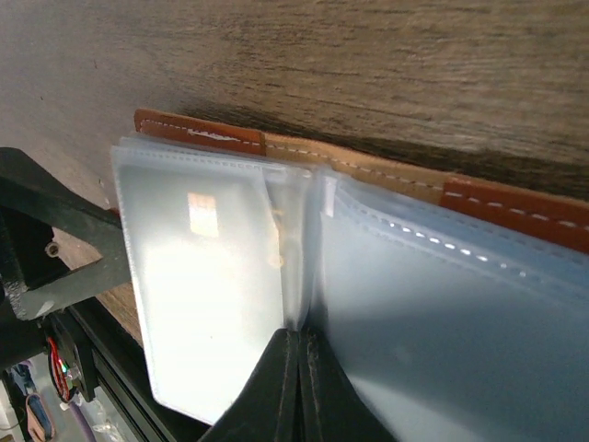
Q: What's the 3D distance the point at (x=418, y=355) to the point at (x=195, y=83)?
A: 9.2cm or so.
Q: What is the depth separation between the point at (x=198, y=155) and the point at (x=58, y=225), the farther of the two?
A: My estimate is 2.8cm.
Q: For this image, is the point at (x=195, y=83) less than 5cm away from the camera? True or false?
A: False.
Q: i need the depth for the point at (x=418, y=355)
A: 6.9cm.
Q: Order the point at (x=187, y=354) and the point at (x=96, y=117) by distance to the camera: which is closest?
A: The point at (x=187, y=354) is nearer the lens.
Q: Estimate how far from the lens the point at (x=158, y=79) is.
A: Approximately 11.8cm.
